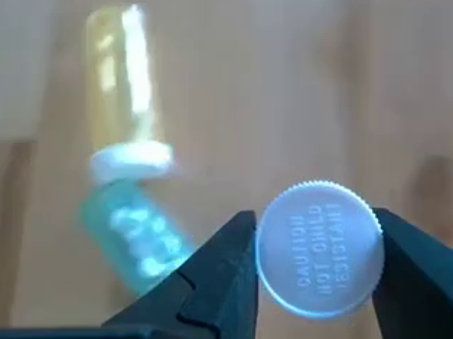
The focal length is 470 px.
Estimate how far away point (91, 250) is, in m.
0.17
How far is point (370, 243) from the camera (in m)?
0.09
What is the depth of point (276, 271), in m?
0.09
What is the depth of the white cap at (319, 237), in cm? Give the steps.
Physical size ≈ 2.6 cm
Edges: (319, 182), (319, 318)
Size in the image = 318 - 182 = 136 px
Depth = focal length * physical size / size in the image = 470 * 2.6 / 136 = 9.0 cm
